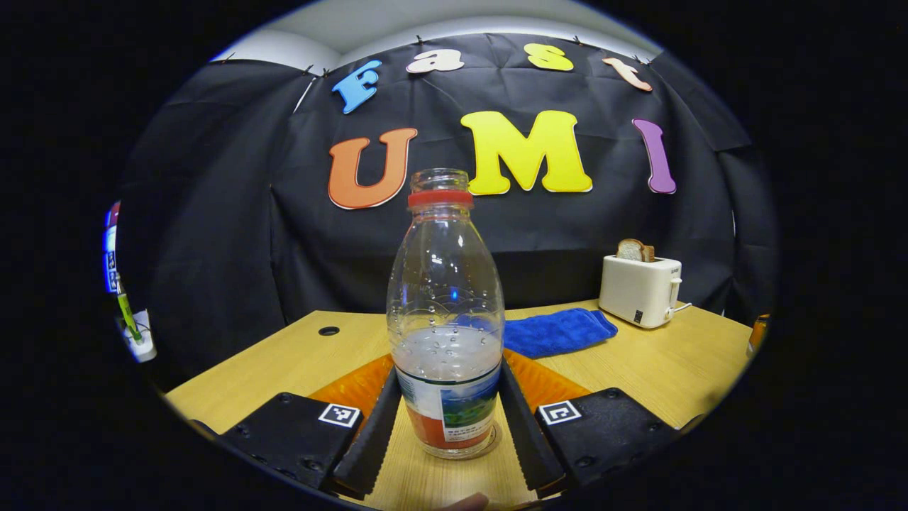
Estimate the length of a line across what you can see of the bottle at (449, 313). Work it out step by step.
True size ≈ 5.5 cm
Opposite edges: (386, 313), (503, 313)
Apparent size = 503 - 386 = 117 px
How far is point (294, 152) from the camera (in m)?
0.560
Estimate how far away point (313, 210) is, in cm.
56.9
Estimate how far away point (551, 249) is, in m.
0.513
